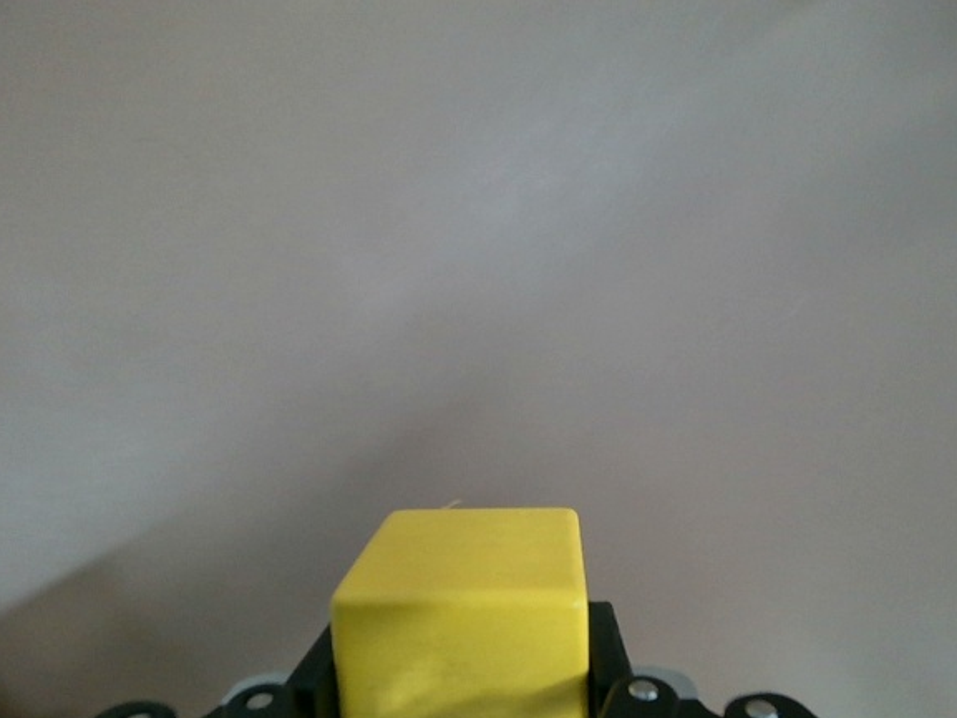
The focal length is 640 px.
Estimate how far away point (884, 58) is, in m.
0.456
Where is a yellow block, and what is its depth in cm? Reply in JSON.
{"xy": [458, 611], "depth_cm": 12.1}
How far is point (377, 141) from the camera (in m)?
0.452
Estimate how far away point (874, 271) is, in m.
0.485
